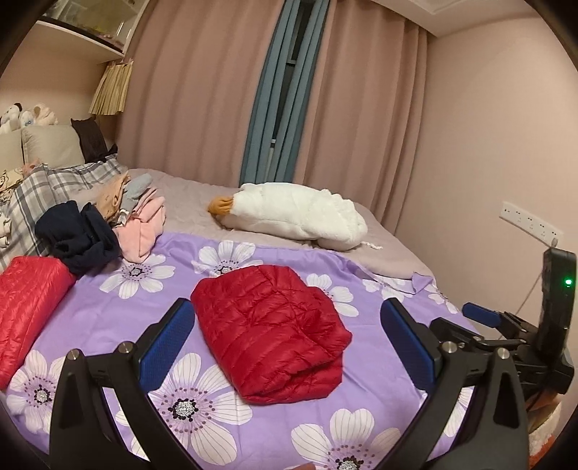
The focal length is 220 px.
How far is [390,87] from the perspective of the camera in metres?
1.204

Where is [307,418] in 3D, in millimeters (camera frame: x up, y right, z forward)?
(-299, 31, 280)

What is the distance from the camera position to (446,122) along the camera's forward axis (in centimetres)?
108.0

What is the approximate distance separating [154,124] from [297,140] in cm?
94.5

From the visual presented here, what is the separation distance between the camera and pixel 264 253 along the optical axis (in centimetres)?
70.3

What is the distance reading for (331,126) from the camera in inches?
50.51

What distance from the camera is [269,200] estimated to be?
77.0 cm

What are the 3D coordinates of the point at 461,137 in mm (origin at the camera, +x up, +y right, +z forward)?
(619, 1066, 968)

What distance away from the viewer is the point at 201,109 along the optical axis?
3.738 ft

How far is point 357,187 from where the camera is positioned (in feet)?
4.849

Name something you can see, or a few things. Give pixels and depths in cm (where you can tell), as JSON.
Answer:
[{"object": "white goose toy", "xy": [299, 216], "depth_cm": 75.8}, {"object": "red jacket", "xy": [269, 332], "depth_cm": 33.2}, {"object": "dark garment", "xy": [78, 241]}, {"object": "grey cover", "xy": [187, 194], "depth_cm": 106.2}, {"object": "floral sheet", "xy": [119, 325], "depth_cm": 34.2}]

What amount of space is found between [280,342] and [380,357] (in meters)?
0.261

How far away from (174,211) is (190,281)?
0.410m

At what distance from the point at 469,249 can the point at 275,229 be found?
1.046 metres

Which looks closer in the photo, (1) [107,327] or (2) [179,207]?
(1) [107,327]

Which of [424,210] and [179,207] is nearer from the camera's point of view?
[179,207]

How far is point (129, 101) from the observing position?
0.971 meters

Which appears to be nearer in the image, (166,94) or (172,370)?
(172,370)
